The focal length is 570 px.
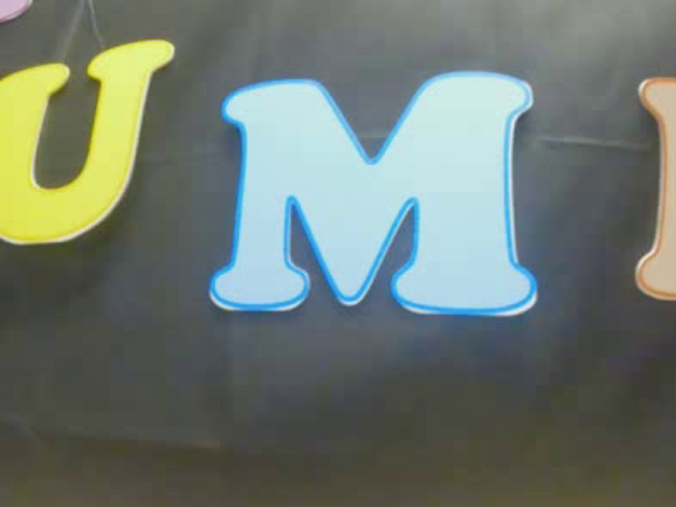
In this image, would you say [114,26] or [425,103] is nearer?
[425,103]

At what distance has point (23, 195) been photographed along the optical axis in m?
0.64

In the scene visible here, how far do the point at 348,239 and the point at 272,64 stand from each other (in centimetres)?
26.4

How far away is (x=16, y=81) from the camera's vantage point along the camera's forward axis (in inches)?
26.23

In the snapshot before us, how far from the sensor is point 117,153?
0.63 m

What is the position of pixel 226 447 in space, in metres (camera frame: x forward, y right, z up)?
(0.573, -0.130, -0.242)

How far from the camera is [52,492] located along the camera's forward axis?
58.6 centimetres

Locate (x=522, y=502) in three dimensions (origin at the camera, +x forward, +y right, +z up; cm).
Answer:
(54.3, 21.1, -32.0)

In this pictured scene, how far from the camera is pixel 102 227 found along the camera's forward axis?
619 mm

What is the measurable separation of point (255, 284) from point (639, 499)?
1.789 ft

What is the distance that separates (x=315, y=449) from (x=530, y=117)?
0.48 m

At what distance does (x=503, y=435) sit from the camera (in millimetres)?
550

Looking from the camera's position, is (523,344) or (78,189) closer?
(523,344)

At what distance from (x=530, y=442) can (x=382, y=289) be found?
0.26m

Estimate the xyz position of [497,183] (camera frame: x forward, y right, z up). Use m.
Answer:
(0.562, 0.166, 0.089)

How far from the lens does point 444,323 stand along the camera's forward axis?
56.2 centimetres

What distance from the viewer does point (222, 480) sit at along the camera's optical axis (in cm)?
57.0

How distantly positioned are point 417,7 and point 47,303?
0.60 m

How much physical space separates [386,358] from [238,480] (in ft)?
0.77

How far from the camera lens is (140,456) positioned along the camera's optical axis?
58.1cm

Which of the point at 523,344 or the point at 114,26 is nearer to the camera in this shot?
the point at 523,344
